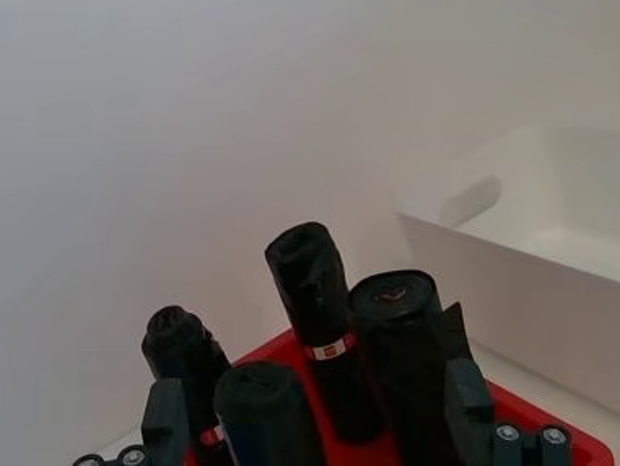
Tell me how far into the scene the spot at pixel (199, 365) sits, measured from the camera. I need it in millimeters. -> 365 millimeters or so.
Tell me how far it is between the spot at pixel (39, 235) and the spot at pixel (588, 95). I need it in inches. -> Best guess: 24.3 inches.
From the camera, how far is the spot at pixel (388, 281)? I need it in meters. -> It's about 0.340 meters away.
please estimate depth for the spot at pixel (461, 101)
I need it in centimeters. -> Close to 65.4 centimeters.
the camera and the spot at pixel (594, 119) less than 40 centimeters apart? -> No.
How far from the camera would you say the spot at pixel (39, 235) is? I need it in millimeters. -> I'd say 476 millimeters.
